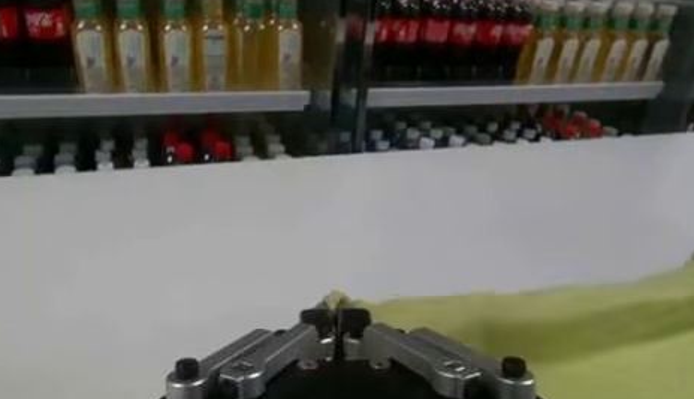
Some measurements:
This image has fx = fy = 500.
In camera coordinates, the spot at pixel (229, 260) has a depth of 32.7 centimeters.
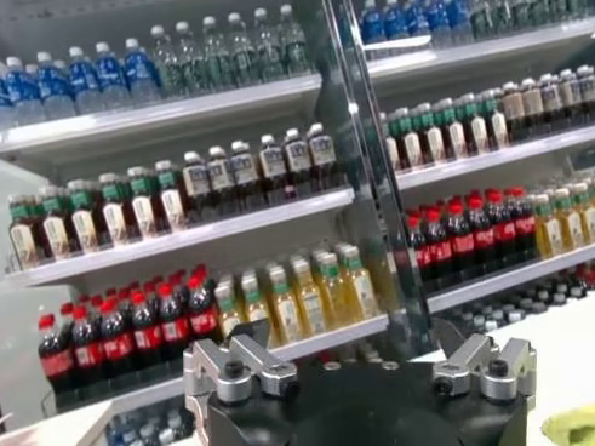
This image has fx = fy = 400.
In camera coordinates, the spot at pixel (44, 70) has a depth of 110.3 centimeters.
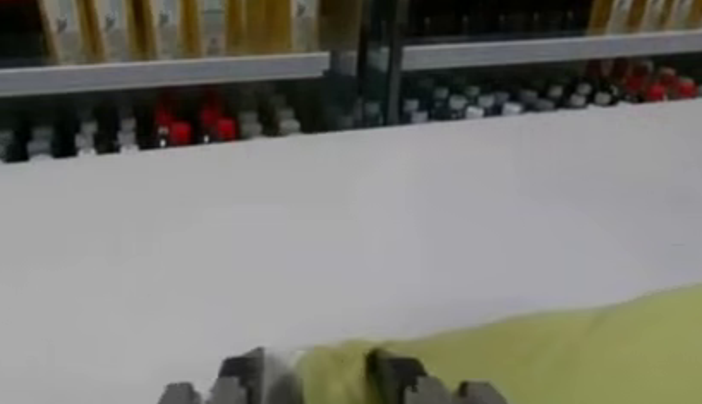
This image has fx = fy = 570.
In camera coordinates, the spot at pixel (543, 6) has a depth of 109.4 centimeters.
